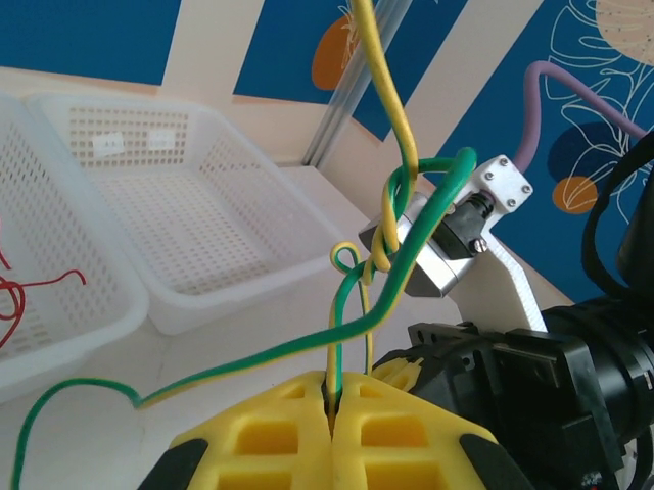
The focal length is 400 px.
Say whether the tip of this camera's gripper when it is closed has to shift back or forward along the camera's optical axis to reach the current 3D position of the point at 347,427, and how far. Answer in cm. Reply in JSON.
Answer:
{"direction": "back", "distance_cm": 2.7}

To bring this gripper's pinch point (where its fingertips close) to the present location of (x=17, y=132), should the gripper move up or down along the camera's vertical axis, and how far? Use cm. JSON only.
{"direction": "up", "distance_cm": 15.1}

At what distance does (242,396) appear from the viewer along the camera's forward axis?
16.08 inches

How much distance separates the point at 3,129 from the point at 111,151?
130 millimetres

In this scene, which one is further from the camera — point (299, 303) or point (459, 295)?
point (299, 303)

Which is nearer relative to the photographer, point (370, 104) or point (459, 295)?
point (459, 295)

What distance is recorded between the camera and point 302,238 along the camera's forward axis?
54.1 centimetres

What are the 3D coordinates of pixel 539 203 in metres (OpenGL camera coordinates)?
(0.349, 0.067, -0.659)

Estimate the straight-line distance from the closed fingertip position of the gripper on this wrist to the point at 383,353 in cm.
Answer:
47.5

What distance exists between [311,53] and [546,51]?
0.382 metres

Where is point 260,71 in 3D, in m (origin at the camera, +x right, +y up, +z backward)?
(-0.112, 0.286, -0.662)

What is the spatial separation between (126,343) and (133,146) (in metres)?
0.301

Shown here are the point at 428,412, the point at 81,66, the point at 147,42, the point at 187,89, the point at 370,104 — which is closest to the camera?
the point at 428,412

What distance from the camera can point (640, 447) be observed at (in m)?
0.157

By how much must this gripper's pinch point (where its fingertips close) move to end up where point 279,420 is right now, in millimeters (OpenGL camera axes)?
(-10, 4, 22)

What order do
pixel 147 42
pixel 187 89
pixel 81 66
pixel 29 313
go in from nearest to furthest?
pixel 29 313
pixel 81 66
pixel 147 42
pixel 187 89

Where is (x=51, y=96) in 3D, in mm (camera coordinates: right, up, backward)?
(-323, 173, -465)

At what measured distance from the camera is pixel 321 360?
19.31 inches

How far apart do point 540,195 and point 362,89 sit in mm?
404

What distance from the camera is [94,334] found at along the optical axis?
0.910 feet

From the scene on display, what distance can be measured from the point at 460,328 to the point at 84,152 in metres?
0.530

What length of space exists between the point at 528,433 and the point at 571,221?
598 mm

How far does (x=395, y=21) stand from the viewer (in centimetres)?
74.9

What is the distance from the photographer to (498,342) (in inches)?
6.15

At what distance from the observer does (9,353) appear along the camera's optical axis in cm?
33.4

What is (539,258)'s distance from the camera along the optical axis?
2.208ft

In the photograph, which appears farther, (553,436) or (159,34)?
(159,34)
